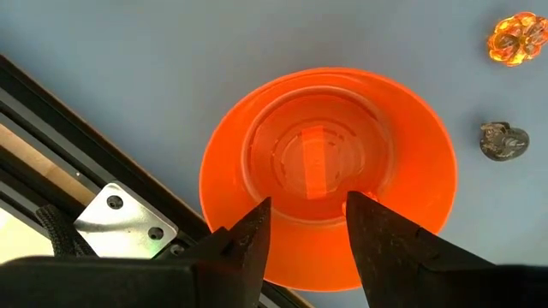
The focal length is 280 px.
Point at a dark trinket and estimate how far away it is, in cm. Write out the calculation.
Position in the image: (504, 141)
Opposite edges: (504, 121), (504, 160)
Span in the image = 160 - 121 = 39 px
Physical span ≈ 2.1 cm
Distance = focal length × physical span / span in the image = 280 × 2.1 / 39 = 15.1 cm
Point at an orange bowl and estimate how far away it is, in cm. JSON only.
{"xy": [325, 172], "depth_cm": 16.9}
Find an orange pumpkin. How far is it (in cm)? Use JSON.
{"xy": [515, 38], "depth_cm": 13.2}
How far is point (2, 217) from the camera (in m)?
0.188
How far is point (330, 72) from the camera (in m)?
0.107
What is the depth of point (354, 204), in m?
0.094
